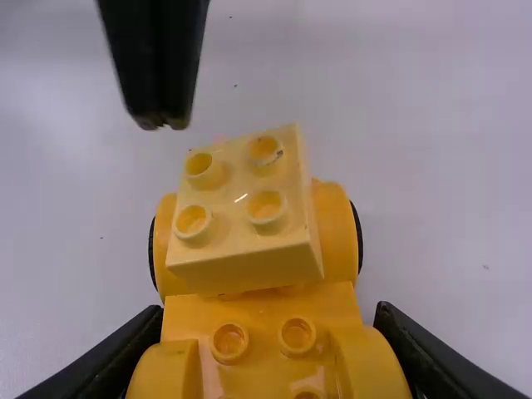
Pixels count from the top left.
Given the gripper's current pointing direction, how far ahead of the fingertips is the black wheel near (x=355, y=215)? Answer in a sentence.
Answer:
Looking down the gripper's axis, the fingertips are behind the black wheel near (x=355, y=215) by 1.4 centimetres.
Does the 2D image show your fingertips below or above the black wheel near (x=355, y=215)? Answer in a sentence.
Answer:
The fingertips appear below the black wheel near (x=355, y=215) in the 2D image.
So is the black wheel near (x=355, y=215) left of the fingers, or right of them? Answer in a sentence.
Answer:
To line up with the black wheel near (x=355, y=215), the gripper must shift right.
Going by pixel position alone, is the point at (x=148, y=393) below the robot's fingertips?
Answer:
Yes.
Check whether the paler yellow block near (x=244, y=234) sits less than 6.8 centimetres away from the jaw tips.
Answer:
Yes
